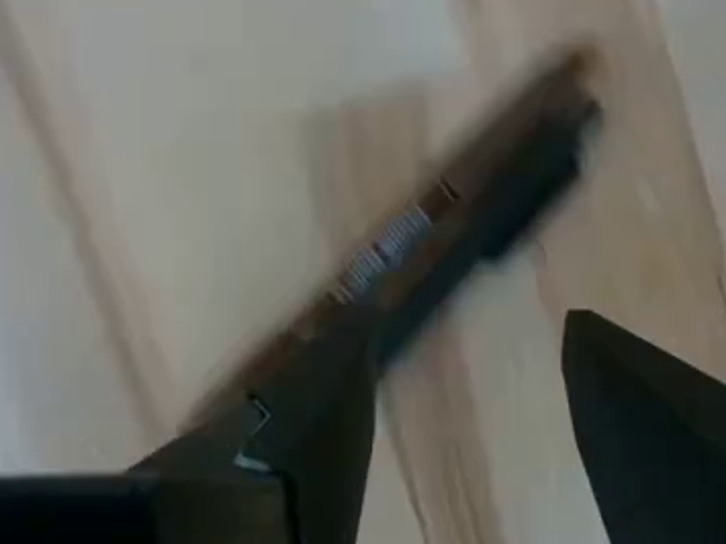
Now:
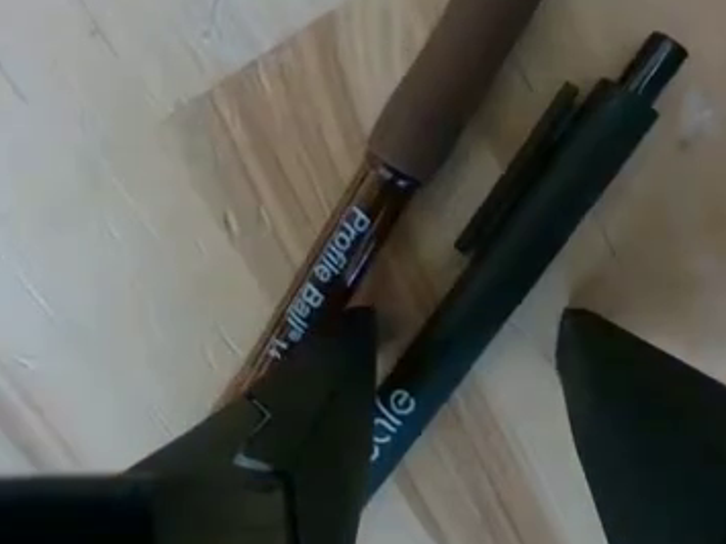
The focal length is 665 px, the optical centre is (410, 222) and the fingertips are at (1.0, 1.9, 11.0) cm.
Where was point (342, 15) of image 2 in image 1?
[432, 89]
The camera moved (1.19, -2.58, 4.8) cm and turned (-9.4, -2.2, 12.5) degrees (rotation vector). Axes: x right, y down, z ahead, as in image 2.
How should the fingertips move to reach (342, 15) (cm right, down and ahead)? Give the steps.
Match in image 1: (432, 89)
Lens distortion: small
Without the rotation = (432, 89) rotated by (9.4, 2.2, -12.5) degrees = (416, -33)
Parallax in x = 416 − 342 = 74 px
Pixels from centre = 416 − 410 = 6 px
Depth = (focal length × move right − pixels from centre × move ahead) ÷ parallax = (665 × 1.19 − 6 × 4.8) ÷ 74 = (791.35 − 28.8) ÷ 74 = 762.55 ÷ 74 = 10.3 cm
Right of the camera = (x − centre x) × depth ÷ focal length = (342 − 410) × 10.3 ÷ 665 = -1.1 cm
Down from the camera = (y − centre y) × depth ÷ focal length = (15 − 222) × 10.3 ÷ 665 = -3.2 cm
Offset = (right, down, depth) − fingertips = (-1.1, -3.2, 10.3) − (1.0, 1.9, 11.0) = (-2.1, -5.1, -0.7) cm
Would closing now pinch that exact spot? no
